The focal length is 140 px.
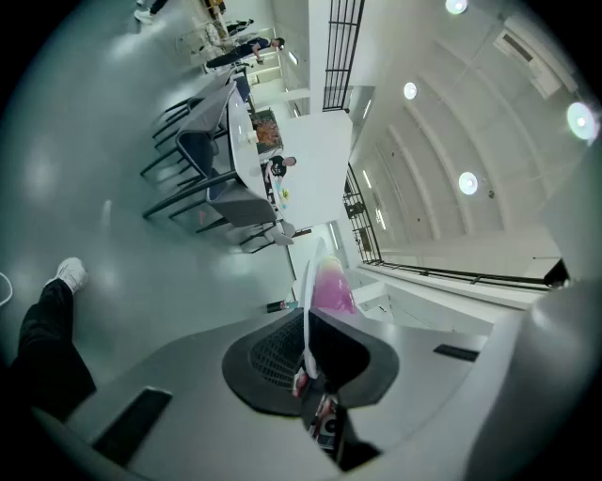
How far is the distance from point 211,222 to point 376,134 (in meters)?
7.96

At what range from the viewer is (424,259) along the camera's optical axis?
4.56 m

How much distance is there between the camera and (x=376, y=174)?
22.846ft

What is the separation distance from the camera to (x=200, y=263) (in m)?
1.19

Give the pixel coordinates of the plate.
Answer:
(307, 305)

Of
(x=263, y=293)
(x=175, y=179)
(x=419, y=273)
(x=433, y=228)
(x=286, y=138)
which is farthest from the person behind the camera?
(x=433, y=228)

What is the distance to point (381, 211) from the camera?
746.8 centimetres

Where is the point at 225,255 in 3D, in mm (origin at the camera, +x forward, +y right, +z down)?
(1667, -980, 199)

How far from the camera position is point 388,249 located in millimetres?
7221

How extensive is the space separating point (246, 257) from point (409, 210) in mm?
6880

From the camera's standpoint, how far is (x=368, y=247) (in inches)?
222.46

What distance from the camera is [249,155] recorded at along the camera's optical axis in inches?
39.56

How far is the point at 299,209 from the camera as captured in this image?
3.95m

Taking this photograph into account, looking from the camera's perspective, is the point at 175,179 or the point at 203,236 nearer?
the point at 175,179

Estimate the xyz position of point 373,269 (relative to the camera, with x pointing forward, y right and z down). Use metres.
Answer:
(4.067, 2.178, 0.919)

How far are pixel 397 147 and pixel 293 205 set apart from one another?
5.55 meters

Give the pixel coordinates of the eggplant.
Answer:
(332, 287)

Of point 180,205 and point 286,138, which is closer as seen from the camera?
point 180,205

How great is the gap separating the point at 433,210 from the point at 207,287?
7.05 metres
